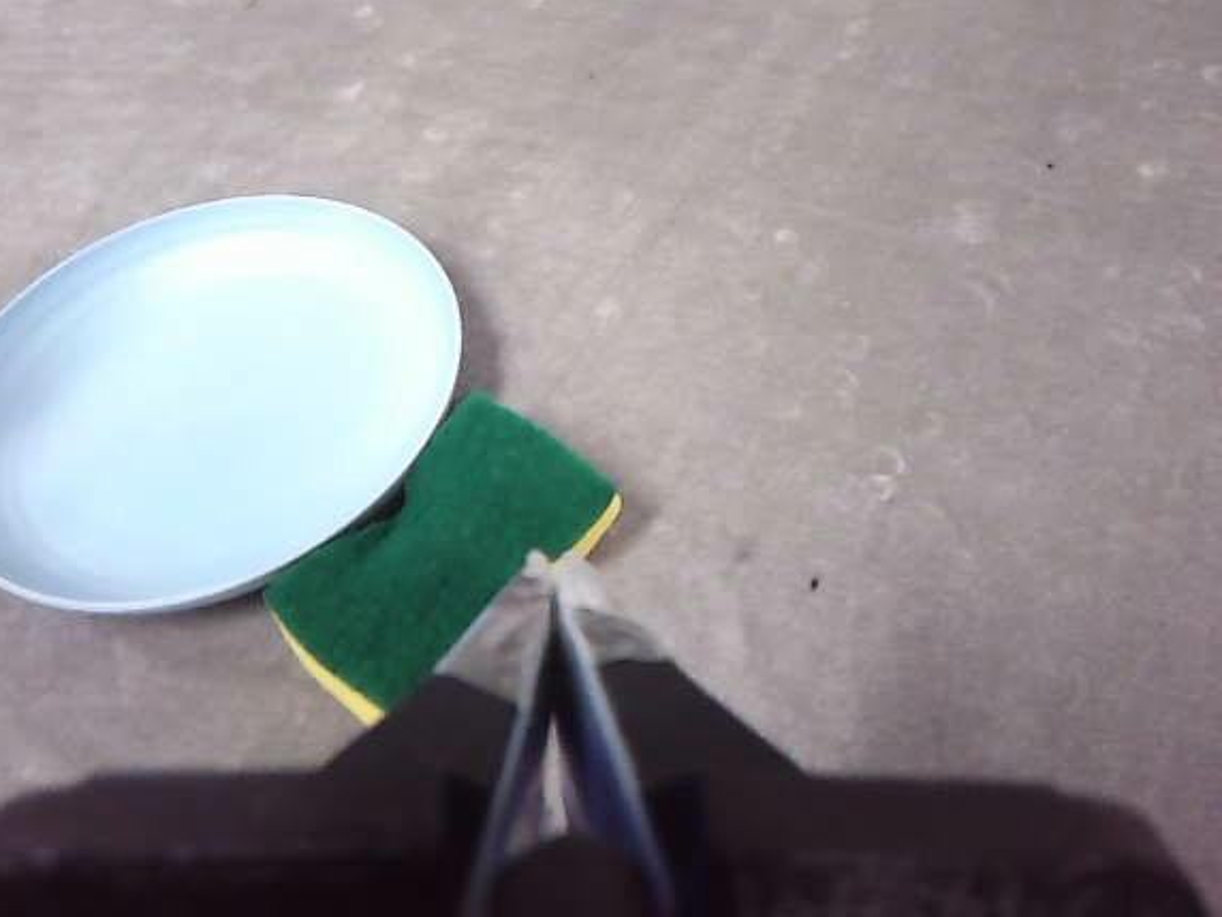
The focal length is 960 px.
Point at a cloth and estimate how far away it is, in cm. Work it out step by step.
Pixel: (443, 535)
Edge pixels: (316, 677), (562, 442)
Size in pixels = √((562 − 316)² + (677 − 442)²) = 340 px
Physical size ≈ 10.2 cm
Distance = focal length × physical size / size in pixels = 960 × 10.2 / 340 = 28.8 cm
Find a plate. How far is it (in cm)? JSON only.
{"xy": [199, 394], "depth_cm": 38.3}
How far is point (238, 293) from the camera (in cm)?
41.7
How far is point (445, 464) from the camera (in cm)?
31.4
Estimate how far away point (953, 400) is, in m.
0.35
